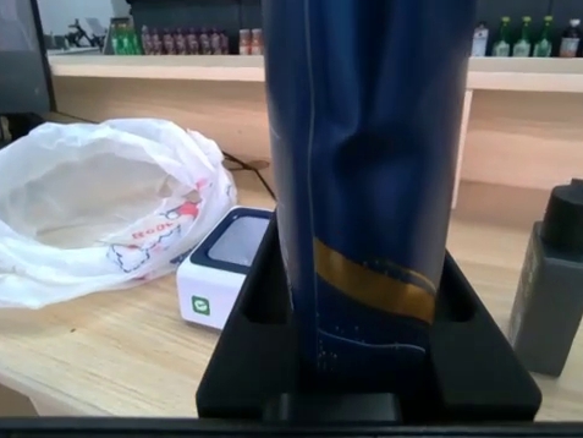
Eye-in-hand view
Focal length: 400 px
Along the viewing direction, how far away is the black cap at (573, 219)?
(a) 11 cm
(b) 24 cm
b
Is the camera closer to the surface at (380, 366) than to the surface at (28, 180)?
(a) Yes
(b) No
a
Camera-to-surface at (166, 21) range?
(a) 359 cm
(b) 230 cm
b
